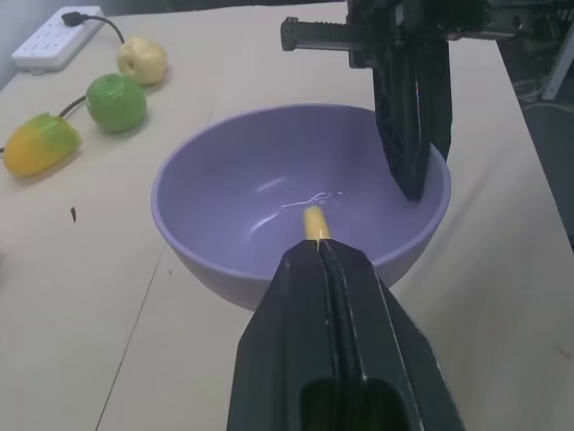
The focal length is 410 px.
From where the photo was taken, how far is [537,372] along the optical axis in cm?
28.0

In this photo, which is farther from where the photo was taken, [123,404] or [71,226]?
[71,226]

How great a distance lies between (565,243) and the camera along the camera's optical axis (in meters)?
0.34

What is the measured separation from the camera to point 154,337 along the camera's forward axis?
340 mm

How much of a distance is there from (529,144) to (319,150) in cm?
30.8

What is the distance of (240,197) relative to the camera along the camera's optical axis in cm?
21.7

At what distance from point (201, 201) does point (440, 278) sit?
224 mm

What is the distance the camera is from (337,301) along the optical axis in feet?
0.22

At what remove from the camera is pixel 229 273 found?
0.13 meters

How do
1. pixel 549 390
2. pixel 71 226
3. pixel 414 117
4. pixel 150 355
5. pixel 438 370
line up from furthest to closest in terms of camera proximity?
pixel 71 226
pixel 150 355
pixel 549 390
pixel 414 117
pixel 438 370

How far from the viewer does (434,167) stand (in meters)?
0.18

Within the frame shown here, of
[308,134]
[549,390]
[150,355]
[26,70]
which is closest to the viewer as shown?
[308,134]

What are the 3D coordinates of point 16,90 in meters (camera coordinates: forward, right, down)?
(0.639, -0.420, -0.194)

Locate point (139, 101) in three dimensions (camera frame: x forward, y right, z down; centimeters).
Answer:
(51.3, -18.3, -14.1)

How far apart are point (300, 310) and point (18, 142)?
0.52 metres

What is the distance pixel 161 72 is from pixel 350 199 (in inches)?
18.46

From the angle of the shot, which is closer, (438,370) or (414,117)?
(438,370)

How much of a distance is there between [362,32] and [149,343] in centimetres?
28.1

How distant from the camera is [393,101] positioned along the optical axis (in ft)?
0.63

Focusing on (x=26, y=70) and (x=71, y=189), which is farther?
(x=26, y=70)

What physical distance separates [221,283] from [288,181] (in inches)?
3.87

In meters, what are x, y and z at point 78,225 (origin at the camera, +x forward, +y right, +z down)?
(0.434, -0.221, 0.011)

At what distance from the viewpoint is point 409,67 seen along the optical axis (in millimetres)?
186
